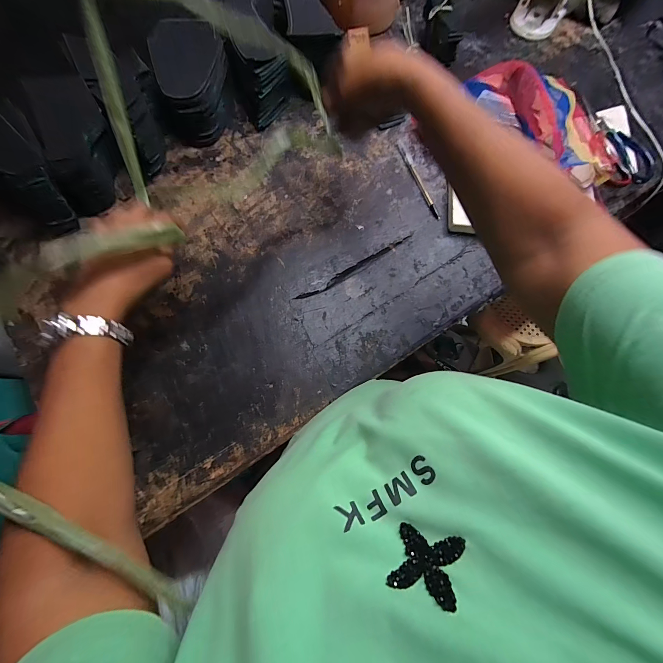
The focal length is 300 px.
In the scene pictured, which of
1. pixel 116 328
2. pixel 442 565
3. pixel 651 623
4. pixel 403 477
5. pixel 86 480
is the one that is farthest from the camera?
pixel 116 328

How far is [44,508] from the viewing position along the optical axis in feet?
0.631

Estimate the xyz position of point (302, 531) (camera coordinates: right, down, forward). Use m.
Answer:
(-0.017, 0.117, 0.172)

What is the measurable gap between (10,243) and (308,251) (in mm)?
438

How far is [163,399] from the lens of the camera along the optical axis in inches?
15.12

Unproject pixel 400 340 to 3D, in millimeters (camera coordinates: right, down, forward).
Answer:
(97, 13, 414)

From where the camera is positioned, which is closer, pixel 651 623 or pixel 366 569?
pixel 651 623

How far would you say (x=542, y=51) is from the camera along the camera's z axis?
57.3cm

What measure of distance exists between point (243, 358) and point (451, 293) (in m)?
0.312

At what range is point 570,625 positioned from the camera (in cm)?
11.0

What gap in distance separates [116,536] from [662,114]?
3.245ft

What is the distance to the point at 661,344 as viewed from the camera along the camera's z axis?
0.516 feet

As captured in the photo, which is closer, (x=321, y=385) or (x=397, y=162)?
(x=321, y=385)

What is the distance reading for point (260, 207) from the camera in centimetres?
46.4

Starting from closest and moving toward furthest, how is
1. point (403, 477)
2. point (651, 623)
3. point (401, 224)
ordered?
point (651, 623)
point (403, 477)
point (401, 224)

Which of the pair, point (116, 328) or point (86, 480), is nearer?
point (86, 480)

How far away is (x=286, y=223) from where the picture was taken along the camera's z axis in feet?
1.503

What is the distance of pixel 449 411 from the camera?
0.188 metres

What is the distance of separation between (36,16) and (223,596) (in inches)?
27.62

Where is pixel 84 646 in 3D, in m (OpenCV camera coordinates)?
(-0.131, 0.167, 0.157)

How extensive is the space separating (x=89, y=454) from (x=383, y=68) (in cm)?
41.4

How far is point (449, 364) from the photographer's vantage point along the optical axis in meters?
0.952

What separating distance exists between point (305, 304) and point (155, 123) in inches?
14.65
